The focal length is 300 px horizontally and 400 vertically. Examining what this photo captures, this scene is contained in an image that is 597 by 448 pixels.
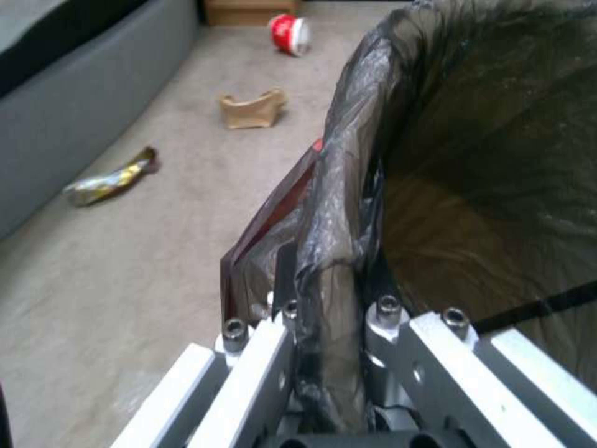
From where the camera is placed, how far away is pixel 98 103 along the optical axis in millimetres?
731

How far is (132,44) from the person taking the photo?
0.81 meters

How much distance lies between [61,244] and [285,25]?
84.3 cm

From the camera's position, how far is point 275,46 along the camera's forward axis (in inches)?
45.34

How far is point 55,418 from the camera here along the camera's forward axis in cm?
41.5

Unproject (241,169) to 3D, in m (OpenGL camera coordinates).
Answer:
(-0.133, 0.101, -0.719)

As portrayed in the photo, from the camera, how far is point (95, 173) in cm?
72.3

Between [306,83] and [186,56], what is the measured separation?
453 mm

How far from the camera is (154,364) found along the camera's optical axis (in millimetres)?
457

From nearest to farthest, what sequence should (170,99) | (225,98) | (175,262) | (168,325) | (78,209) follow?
(168,325) < (175,262) < (78,209) < (225,98) < (170,99)

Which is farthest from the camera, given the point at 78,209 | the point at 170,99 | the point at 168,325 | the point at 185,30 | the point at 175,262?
the point at 185,30

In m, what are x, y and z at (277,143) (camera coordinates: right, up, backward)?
(-0.053, 0.160, -0.779)

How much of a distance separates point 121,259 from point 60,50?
1.249ft

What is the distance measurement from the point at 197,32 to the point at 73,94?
2.092ft

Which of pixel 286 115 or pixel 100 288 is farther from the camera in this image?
pixel 286 115

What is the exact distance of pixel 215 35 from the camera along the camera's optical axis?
1228 millimetres

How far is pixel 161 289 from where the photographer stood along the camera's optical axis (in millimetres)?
532

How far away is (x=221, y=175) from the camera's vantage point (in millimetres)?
708

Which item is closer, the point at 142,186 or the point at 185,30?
the point at 142,186

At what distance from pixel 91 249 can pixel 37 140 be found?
215 millimetres

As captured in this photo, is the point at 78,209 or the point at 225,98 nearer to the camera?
the point at 78,209

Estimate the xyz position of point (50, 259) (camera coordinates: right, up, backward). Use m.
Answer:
(-0.472, -0.048, -0.572)

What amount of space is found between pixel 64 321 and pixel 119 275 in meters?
0.10
